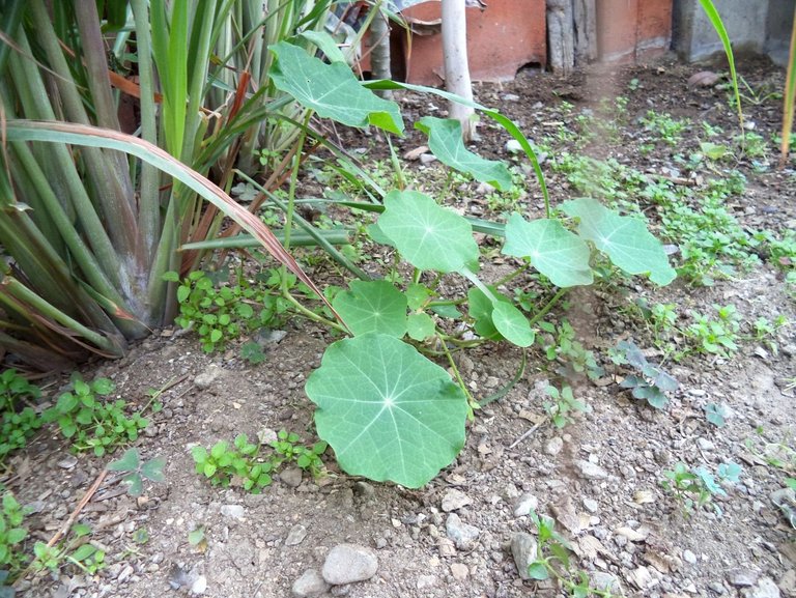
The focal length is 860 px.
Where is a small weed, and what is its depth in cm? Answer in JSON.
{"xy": [254, 461], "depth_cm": 59.8}
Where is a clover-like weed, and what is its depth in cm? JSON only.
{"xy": [94, 417], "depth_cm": 62.0}
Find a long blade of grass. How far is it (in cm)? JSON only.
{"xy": [168, 167], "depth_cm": 52.8}
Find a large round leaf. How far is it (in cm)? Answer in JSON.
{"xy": [388, 410], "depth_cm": 56.0}
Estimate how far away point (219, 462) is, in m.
0.583
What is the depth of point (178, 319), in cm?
68.6
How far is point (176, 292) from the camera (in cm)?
69.6
